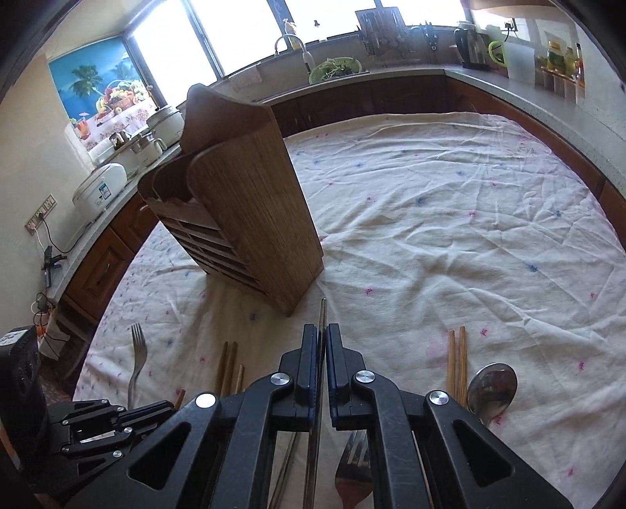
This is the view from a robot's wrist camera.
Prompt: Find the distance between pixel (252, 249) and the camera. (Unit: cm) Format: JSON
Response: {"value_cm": 14.6}

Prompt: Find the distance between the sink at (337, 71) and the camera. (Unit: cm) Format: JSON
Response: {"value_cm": 96.8}

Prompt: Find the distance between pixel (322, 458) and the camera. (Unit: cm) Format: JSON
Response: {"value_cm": 11.6}

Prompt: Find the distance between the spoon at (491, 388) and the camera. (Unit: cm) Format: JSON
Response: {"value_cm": 9.9}

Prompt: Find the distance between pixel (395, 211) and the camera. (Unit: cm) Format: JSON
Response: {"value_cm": 23.4}

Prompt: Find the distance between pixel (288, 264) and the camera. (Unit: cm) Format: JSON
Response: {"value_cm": 17.7}

